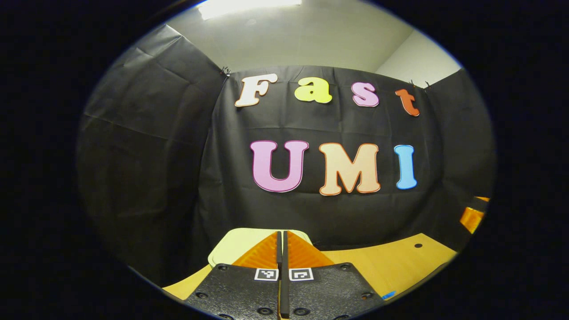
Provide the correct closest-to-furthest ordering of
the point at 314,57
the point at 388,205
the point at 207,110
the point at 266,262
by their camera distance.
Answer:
the point at 266,262
the point at 388,205
the point at 207,110
the point at 314,57

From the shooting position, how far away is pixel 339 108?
666mm

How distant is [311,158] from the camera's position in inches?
25.40

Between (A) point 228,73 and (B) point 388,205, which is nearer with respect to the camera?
(B) point 388,205

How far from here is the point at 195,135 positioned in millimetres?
647

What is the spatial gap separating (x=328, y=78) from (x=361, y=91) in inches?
8.80

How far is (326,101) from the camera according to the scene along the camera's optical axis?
678 mm

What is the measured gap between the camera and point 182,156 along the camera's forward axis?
568 mm

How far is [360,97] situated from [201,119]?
3.034ft

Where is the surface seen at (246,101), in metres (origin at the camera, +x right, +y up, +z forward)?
(-0.223, 0.403, 0.745)

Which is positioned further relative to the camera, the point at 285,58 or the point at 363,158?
the point at 285,58

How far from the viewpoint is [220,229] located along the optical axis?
0.702 metres

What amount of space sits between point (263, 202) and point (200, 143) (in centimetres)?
51.4

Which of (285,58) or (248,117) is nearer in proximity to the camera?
(248,117)

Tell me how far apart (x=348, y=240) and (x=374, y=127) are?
2.294 feet

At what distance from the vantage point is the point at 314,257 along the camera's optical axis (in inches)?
3.41

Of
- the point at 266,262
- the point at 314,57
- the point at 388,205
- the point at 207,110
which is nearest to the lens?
the point at 266,262

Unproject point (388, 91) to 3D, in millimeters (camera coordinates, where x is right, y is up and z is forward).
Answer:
(674, 513, 614)

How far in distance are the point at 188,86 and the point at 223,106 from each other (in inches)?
11.61

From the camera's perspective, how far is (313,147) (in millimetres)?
649

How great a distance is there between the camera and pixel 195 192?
67.5cm

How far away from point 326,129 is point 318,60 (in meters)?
1.570

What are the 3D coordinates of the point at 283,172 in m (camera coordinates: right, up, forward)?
(-0.005, -0.058, 0.662)
